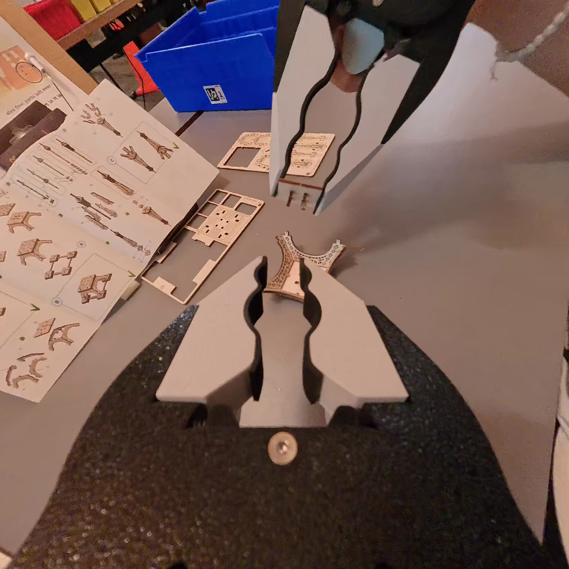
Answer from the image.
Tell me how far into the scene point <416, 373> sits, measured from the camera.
0.070 m
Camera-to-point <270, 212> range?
0.310 m
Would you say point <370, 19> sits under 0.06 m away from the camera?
no
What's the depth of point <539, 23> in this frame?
0.185 m
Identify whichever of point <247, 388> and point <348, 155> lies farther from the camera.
point <348, 155>
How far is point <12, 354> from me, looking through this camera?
0.247 m
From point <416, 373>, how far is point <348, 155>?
0.145 m
